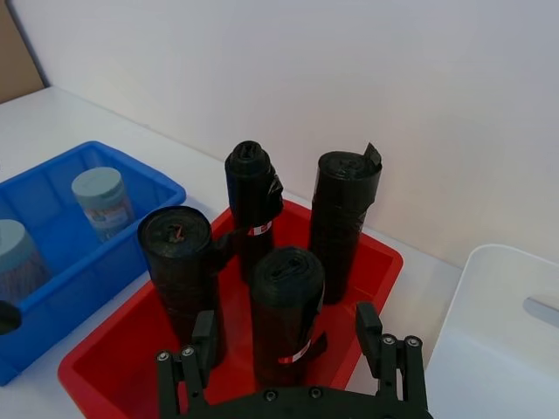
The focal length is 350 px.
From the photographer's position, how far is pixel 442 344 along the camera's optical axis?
331 mm

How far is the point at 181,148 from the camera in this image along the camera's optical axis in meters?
0.55

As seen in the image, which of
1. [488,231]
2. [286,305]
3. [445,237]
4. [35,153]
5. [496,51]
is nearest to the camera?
[286,305]

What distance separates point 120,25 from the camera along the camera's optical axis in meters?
0.48

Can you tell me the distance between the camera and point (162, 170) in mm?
516

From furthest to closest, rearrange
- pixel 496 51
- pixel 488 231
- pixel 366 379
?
pixel 488 231
pixel 366 379
pixel 496 51

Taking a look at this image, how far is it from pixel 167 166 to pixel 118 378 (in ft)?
1.04

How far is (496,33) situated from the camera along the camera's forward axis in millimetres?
252

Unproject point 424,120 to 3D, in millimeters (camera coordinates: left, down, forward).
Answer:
(-138, -84, 318)

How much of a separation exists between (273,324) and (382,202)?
0.844 ft

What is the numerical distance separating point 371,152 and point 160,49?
0.35 meters

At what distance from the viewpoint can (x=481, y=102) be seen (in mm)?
283

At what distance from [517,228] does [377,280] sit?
142 millimetres

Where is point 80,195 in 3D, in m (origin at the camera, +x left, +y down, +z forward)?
(0.199, -0.014, 0.348)

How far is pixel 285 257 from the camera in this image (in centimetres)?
19.6

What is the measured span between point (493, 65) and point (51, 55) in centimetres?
70.7

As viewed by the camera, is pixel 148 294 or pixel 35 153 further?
pixel 35 153

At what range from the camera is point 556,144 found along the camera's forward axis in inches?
10.63

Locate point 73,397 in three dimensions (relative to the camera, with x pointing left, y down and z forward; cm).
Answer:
(13.5, 12.5, 22.7)

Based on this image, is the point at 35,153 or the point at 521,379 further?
the point at 35,153

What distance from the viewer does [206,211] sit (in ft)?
1.49

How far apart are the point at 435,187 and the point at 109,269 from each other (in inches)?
13.23

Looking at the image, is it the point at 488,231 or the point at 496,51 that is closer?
the point at 496,51
